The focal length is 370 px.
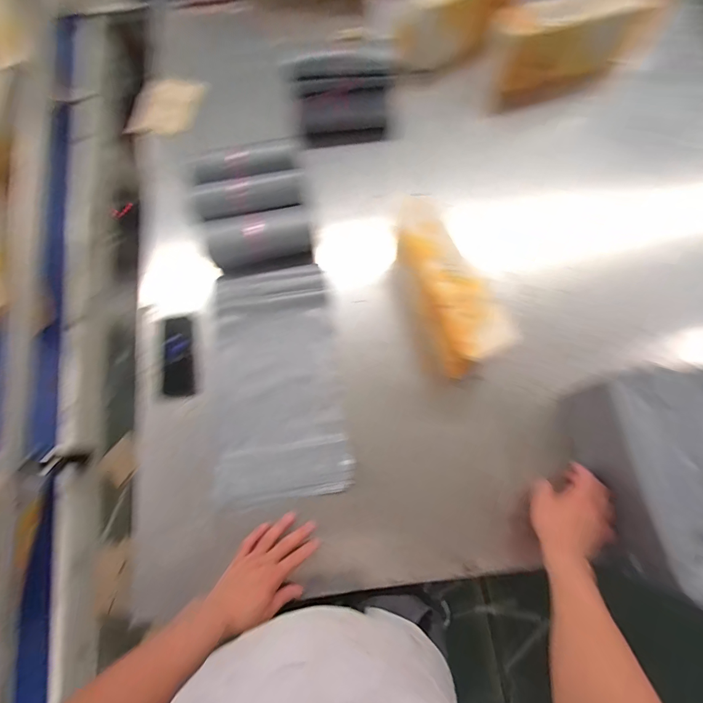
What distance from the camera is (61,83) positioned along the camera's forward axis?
3.235 ft

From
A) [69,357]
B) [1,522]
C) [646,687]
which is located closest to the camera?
[646,687]

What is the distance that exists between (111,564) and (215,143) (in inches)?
45.77

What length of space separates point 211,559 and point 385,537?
0.951ft

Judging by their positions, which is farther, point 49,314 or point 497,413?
point 49,314

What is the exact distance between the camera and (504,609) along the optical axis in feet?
4.149

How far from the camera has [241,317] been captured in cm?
74.1

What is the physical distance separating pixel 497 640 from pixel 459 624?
0.450 ft

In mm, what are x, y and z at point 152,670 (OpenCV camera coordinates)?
(-235, 376, 435)

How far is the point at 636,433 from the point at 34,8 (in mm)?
1735

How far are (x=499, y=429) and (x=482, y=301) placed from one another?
262 millimetres

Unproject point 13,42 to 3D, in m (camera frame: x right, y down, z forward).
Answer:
(-0.926, -0.845, 1.012)

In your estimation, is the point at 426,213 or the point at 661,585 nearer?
the point at 661,585

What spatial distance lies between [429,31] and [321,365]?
0.863m

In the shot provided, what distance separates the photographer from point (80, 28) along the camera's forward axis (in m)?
1.030

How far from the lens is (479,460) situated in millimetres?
683

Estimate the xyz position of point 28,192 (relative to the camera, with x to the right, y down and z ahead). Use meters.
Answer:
(-0.782, -0.385, 0.894)

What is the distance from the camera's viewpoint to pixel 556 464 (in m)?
0.634

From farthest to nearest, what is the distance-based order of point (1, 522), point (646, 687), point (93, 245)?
point (93, 245)
point (1, 522)
point (646, 687)

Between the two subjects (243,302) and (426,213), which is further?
(426,213)

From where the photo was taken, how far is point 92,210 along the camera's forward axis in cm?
99.8

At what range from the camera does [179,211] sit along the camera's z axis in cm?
75.7

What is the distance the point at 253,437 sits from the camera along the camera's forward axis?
26.33 inches
